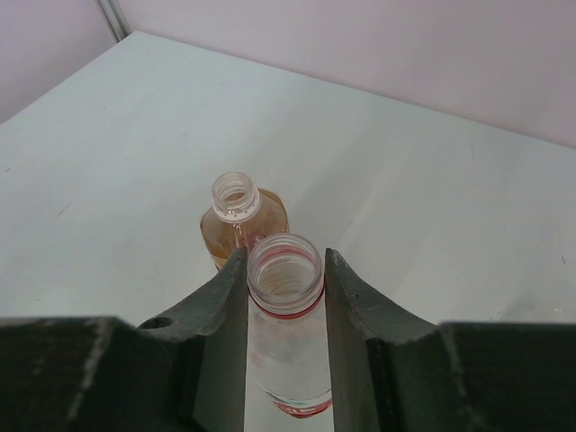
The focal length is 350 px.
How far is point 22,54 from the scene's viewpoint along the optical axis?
1.991 feet

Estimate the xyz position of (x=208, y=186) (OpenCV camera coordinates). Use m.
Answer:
(-0.109, -0.041, 0.460)

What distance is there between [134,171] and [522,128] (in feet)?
1.780

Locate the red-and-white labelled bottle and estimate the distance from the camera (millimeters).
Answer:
(288, 361), 165 millimeters

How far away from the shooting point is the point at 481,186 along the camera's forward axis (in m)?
0.427

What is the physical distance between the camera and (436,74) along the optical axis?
49.4cm

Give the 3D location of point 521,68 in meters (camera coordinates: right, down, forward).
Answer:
(0.288, -0.187, 0.436)

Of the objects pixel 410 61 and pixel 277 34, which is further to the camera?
pixel 277 34

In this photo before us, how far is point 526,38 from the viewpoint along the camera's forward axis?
0.409 m

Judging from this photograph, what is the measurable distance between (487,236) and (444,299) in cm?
9.6

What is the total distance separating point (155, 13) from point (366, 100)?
0.456 m

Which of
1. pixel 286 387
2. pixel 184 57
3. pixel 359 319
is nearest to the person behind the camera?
pixel 359 319

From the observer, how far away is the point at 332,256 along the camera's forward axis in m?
0.134

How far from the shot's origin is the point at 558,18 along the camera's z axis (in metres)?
0.381

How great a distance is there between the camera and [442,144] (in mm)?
472

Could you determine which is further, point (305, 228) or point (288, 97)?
point (288, 97)

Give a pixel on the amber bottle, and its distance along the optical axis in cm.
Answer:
[238, 211], 22.2 cm

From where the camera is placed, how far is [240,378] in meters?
0.111

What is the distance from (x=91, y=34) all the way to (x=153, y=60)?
0.555 feet
